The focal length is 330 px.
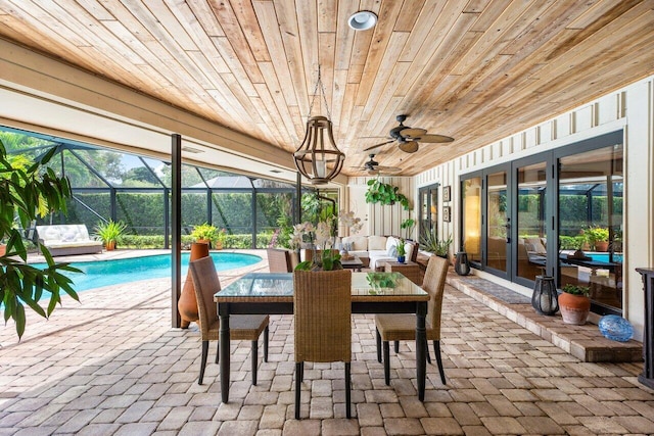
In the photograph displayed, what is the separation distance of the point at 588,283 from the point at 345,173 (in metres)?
6.80

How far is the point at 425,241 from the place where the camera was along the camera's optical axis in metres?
8.20

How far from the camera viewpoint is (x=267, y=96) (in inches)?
134

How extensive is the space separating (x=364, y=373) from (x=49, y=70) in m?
3.52

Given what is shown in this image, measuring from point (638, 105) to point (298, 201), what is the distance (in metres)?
5.21

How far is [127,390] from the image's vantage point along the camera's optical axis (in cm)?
261

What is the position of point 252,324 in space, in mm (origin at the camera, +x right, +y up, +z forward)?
(-621, -891, 2773)

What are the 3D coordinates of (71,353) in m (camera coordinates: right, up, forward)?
(-2.56, -1.36, 3.31)

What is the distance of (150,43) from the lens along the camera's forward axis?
7.59ft

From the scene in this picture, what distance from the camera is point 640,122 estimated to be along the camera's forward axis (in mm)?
3113

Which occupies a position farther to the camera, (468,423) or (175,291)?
(175,291)

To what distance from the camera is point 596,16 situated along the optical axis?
202 cm

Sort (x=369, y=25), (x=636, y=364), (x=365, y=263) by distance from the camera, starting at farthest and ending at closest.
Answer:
(x=365, y=263)
(x=636, y=364)
(x=369, y=25)

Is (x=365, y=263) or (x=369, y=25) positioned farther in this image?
(x=365, y=263)

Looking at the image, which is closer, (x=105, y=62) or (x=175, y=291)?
(x=105, y=62)

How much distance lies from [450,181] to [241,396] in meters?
6.42

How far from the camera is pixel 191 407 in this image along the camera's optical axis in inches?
94.0

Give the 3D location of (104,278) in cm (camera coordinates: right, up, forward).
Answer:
(-529, -144, 787)

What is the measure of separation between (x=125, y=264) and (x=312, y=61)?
9.16 meters

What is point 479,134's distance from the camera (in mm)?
5043

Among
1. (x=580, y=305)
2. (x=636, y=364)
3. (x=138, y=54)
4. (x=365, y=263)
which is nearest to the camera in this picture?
(x=138, y=54)

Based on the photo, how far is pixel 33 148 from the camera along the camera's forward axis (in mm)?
9047

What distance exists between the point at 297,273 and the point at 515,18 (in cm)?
211
